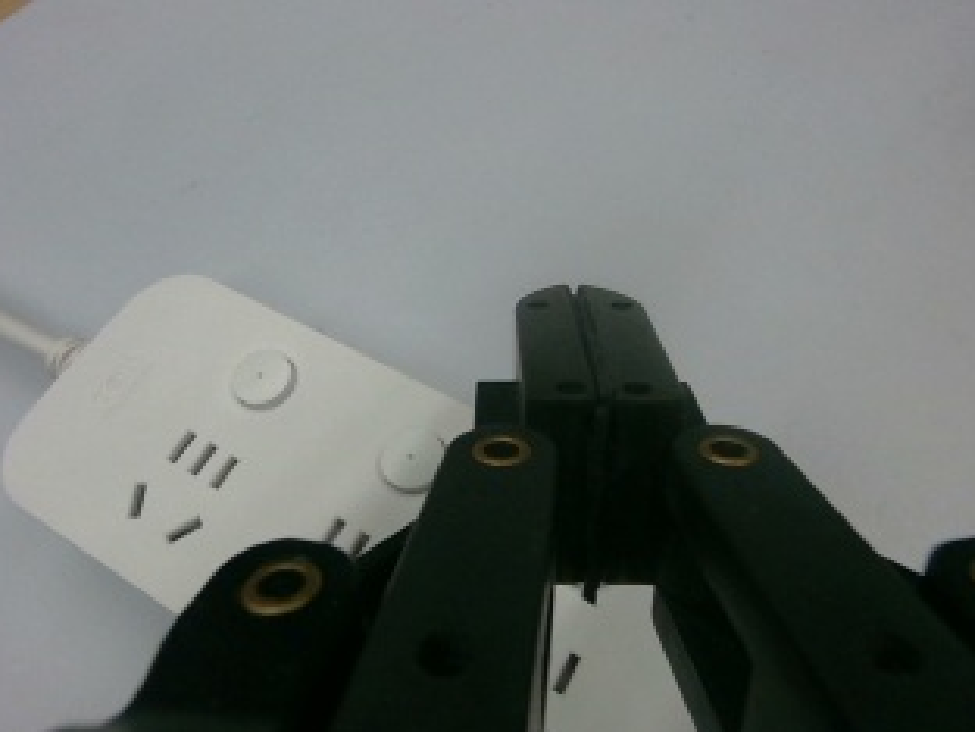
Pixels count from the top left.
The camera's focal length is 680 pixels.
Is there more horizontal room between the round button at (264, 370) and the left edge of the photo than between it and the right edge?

No.

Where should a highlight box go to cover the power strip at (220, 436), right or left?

Left.

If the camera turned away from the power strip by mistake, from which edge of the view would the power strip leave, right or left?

Left.

